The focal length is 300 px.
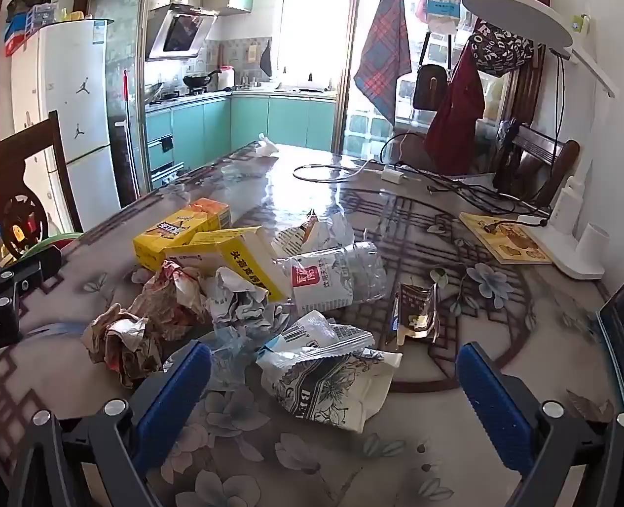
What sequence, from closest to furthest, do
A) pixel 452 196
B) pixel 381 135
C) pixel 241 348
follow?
pixel 241 348
pixel 452 196
pixel 381 135

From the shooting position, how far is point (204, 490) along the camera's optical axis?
0.478ft

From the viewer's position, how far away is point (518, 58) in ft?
2.226

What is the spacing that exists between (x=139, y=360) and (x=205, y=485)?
101mm

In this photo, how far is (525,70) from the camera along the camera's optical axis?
767 millimetres

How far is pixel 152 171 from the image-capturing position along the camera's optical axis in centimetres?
199.2

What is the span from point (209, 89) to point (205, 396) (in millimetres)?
3120

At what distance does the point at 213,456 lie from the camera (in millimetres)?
169

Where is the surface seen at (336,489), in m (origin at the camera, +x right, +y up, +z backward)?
(0.013, -0.155, -0.155)

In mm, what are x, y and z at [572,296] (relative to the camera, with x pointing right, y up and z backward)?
(395, -64, -332)

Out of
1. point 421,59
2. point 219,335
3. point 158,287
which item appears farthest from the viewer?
point 421,59

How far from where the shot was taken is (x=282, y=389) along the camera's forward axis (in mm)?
190

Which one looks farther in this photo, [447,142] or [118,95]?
[118,95]

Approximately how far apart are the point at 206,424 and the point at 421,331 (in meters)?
0.202

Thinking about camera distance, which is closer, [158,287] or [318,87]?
[158,287]

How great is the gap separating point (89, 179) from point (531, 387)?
207.5cm

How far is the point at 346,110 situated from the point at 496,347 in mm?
1151

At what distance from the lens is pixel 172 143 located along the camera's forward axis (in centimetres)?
213.0

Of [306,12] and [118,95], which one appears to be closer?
[118,95]

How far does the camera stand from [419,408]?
209 millimetres

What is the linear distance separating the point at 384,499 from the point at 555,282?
1.359 ft

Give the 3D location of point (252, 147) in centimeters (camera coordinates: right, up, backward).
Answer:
(-16.8, 29.6, -80.4)

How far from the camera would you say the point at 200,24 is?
84.58 inches
